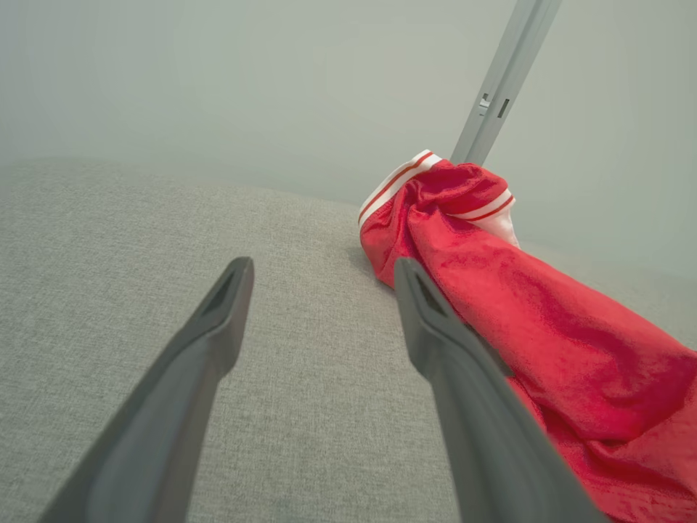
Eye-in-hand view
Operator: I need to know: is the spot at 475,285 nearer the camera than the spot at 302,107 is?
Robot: Yes.
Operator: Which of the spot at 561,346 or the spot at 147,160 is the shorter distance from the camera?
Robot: The spot at 561,346.
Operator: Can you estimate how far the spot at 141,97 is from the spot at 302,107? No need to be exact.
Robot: 299 millimetres.
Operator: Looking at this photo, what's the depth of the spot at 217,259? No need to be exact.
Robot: 279 millimetres.
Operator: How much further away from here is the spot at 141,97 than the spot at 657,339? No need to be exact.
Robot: 392 millimetres.
